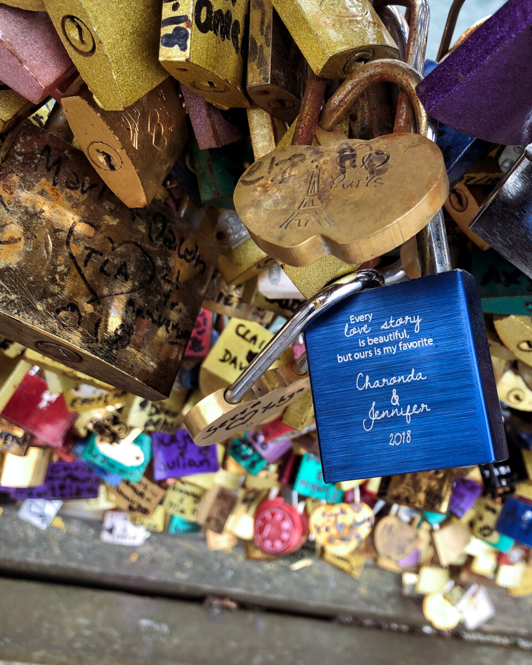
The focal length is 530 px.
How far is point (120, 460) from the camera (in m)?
0.37
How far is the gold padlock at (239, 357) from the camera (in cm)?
27.2
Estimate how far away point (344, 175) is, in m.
0.12
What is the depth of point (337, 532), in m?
0.41
